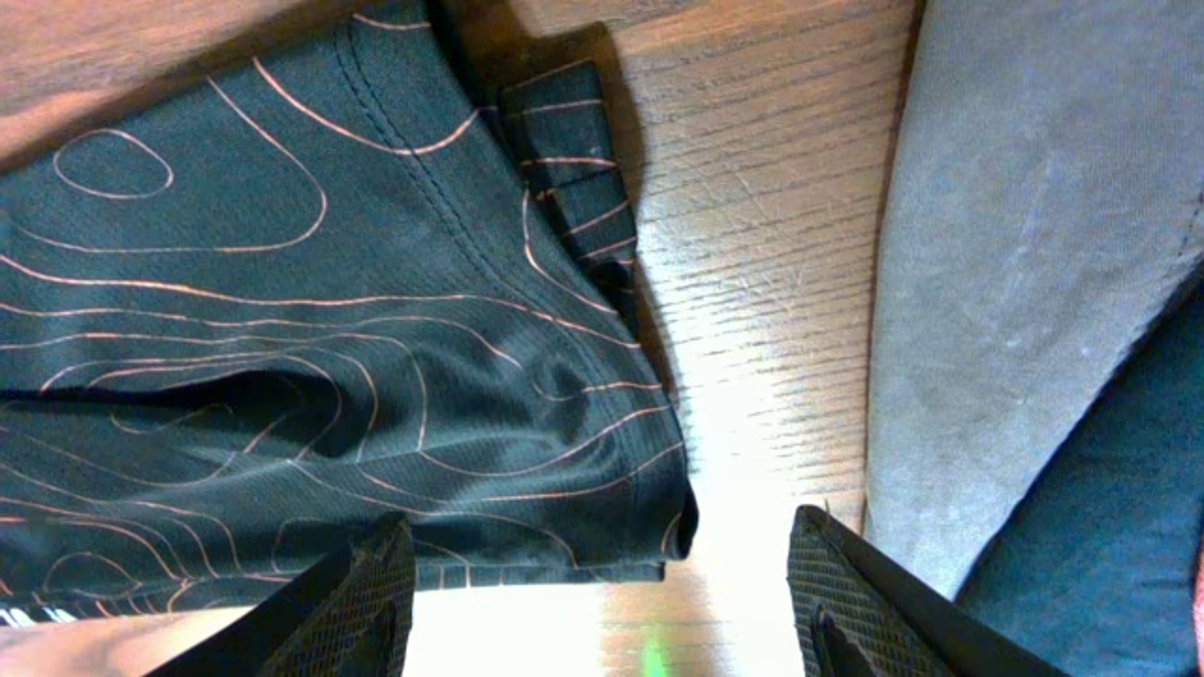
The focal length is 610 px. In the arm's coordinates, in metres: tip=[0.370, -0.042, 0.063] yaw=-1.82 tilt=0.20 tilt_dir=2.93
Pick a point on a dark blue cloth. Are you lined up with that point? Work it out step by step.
Dark blue cloth: at (1129, 548)
Where the gripper would land: (595, 333)
Offset right in the image: about 0.133 m
Offset up in the image: about -0.048 m
Image right, in the arm's axes = (cos(yaw), sin(yaw)) = (cos(-1.82), sin(-1.82)) = (-0.247, -0.969)
Image up, in the arm's axes = (-sin(yaw), cos(yaw)) = (0.969, -0.247)
Move = offset right * image right + offset up * image up = 0.133 * (-0.247, -0.969) + (-0.048) * (0.969, -0.247) = (-0.079, -0.117) m
Target = tip + move = (0.370, -0.042) + (-0.079, -0.117) = (0.291, -0.159) m
Length of the move = sqrt((-0.079)^2 + (-0.117)^2) = 0.141 m
Lined up (within 0.02 m)? 0.141 >= 0.02, so no
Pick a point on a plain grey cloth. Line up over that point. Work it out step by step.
Plain grey cloth: at (1016, 283)
Where the gripper would land: (595, 333)
Offset right in the image: about 0.095 m
Offset up in the image: about 0.014 m
Image right, in the arm's axes = (cos(yaw), sin(yaw)) = (cos(-1.82), sin(-1.82)) = (-0.247, -0.969)
Image up, in the arm's axes = (-sin(yaw), cos(yaw)) = (0.969, -0.247)
Move = offset right * image right + offset up * image up = 0.095 * (-0.247, -0.969) + 0.014 * (0.969, -0.247) = (-0.010, -0.096) m
Target = tip + move = (0.370, -0.042) + (-0.010, -0.096) = (0.360, -0.138) m
Length of the move = sqrt((-0.010)^2 + (-0.096)^2) = 0.097 m
Lined up already (within 0.02 m)? 0.097 >= 0.02, so no
